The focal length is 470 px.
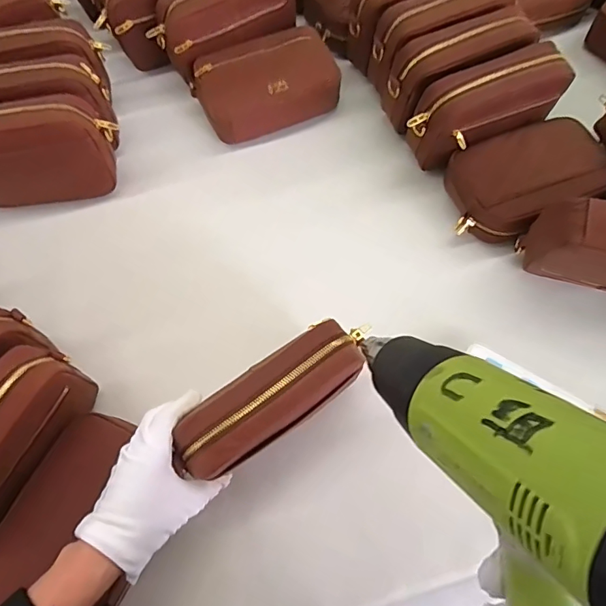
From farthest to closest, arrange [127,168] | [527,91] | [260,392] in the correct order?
[127,168], [527,91], [260,392]

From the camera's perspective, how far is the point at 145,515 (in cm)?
38.2

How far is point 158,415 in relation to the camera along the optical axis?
420 millimetres

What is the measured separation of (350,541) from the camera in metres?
0.484

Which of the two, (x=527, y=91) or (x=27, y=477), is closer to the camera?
(x=27, y=477)

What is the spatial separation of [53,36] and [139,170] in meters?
0.186

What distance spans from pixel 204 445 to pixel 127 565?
4.20 inches

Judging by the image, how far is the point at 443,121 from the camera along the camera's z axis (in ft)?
1.783

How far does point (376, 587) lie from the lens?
1.513ft

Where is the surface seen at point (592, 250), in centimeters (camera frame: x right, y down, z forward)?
(28.8, -5.2, 46.7)

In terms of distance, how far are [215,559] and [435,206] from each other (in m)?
0.488

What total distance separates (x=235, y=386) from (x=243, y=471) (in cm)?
13.5

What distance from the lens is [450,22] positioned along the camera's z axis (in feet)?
1.864

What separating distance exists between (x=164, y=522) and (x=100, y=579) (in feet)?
0.192

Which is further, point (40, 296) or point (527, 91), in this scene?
point (40, 296)

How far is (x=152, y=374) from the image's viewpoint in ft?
1.828

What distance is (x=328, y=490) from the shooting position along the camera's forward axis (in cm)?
50.7

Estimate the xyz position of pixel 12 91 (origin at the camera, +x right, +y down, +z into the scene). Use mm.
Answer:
(-344, -251, 556)

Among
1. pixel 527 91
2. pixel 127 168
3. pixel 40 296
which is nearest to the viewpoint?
pixel 527 91

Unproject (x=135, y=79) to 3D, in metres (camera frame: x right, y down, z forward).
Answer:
(-0.257, -0.343, 0.720)

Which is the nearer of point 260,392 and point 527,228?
point 260,392

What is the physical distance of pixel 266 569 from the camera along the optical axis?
18.99 inches
